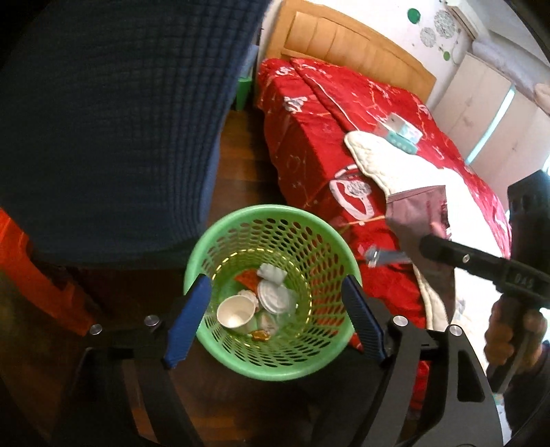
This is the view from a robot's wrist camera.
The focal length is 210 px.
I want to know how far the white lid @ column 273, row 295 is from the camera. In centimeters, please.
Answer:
46.4 cm.
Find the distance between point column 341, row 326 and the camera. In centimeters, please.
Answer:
29.8 cm.
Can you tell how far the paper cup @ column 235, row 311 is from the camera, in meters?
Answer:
0.384 m.
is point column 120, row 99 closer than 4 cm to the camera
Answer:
Nope.
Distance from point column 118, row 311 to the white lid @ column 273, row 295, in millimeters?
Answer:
555 mm.
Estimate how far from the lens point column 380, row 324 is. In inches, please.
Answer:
2.8 in.
